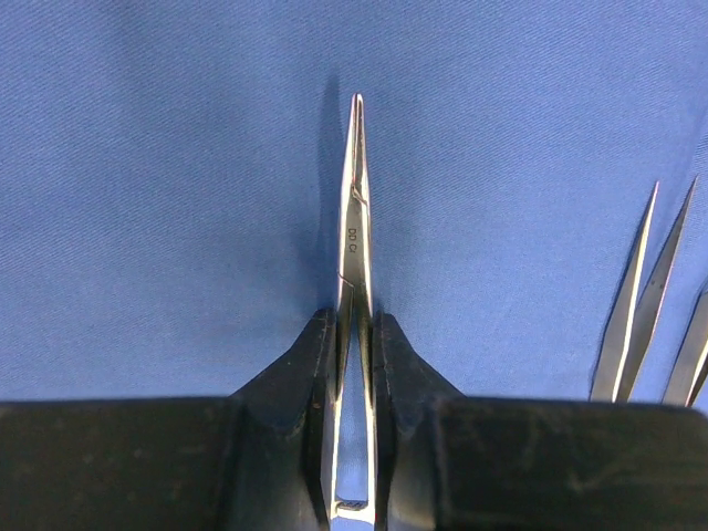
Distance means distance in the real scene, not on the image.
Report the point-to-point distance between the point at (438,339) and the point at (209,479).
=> Roughly 12.8 cm in a straight line.
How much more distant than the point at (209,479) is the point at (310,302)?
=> Just about 10.9 cm.
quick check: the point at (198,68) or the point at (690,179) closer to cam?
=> It's the point at (198,68).
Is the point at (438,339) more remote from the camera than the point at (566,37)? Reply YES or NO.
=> YES
